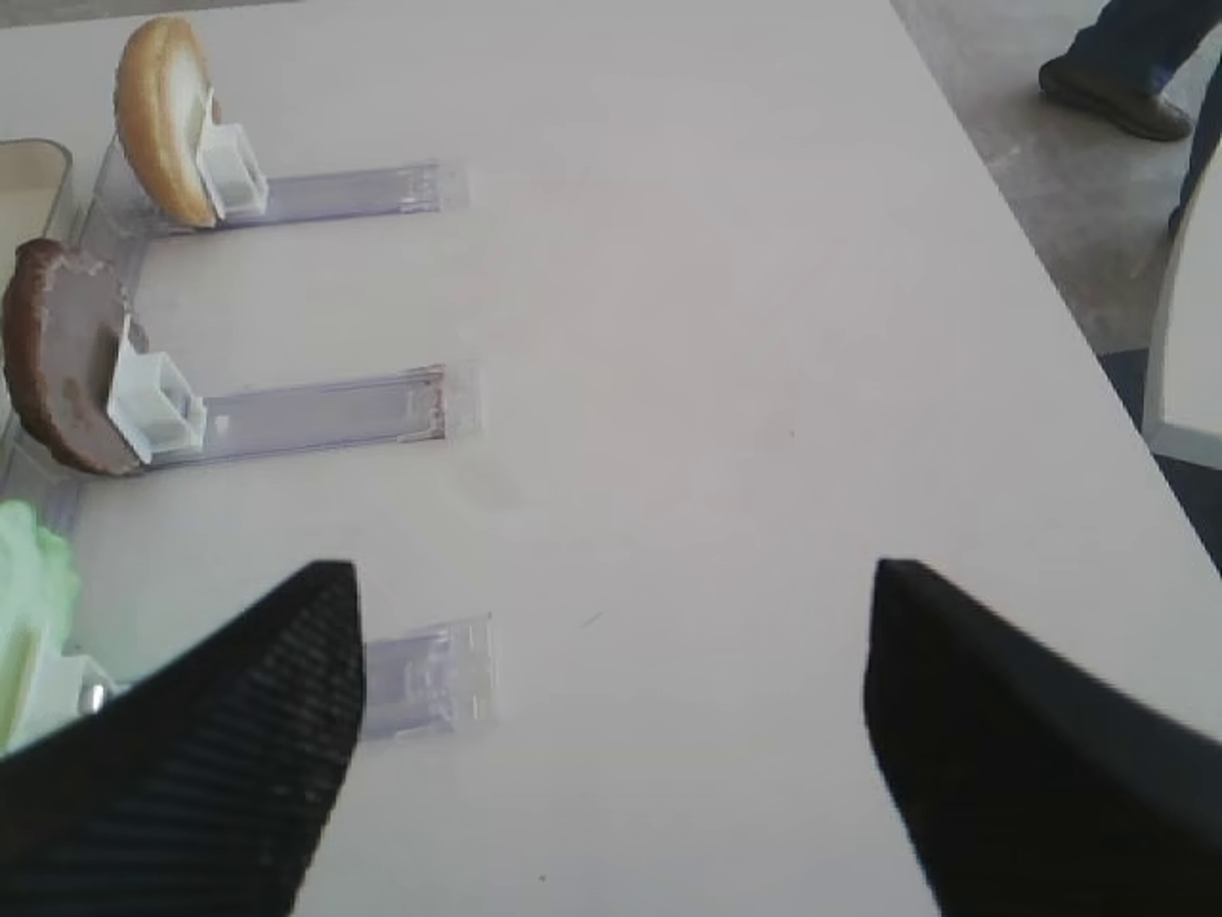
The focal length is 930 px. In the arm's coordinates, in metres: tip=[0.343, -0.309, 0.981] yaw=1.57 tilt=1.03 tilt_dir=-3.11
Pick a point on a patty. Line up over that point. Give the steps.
Patty: pixel (60, 373)
Going straight down, the gripper lands: below the image
Error right in the image ≈ -0.198 m
Error up in the image ≈ 0.160 m
Image right, in the arm's axes = (cos(yaw), sin(yaw)) = (cos(1.57), sin(1.57)) = (0.001, 1.000)
Image up, in the arm's axes = (-sin(yaw), cos(yaw)) = (-1.000, 0.001)
Move = error right · image right + error up · image up = -0.198 · (0.001, 1.000) + 0.160 · (-1.000, 0.001) = (-0.160, -0.198) m
New position = tip + move = (0.343, -0.309) + (-0.160, -0.198) = (0.183, -0.507) m
Length of the move = √((-0.160)² + (-0.198)²) = 0.255 m
Lined up to begin with (within 0.02 m)? 0.255 ≥ 0.02, so no
